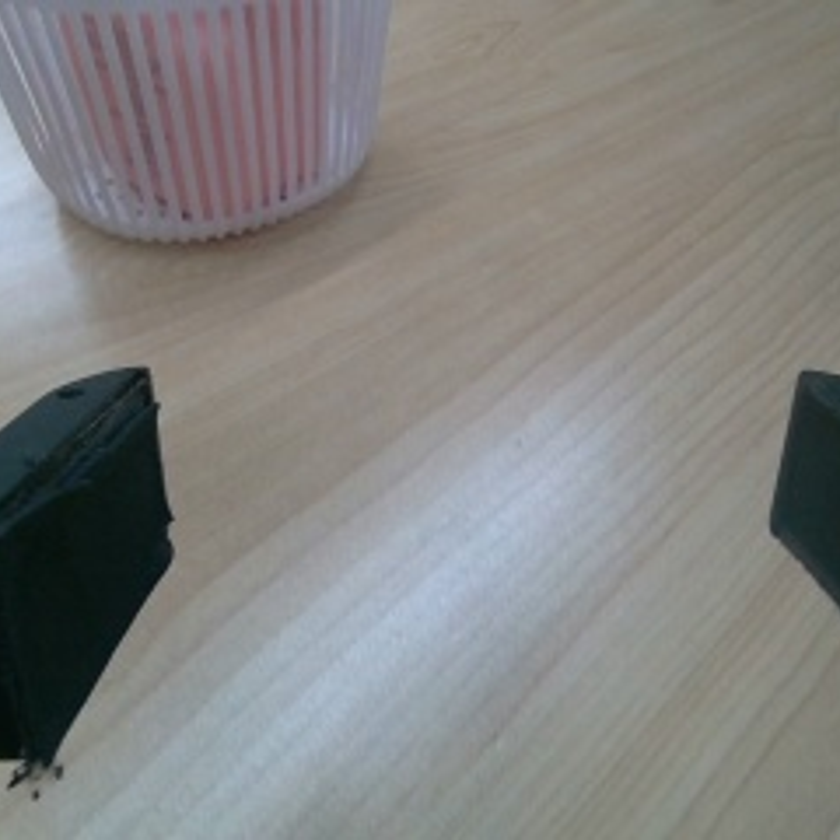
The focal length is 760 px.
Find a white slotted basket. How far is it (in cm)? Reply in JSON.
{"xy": [194, 103], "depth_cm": 22.3}
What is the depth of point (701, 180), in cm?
31.1
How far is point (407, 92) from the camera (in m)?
0.338
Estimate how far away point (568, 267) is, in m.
0.273
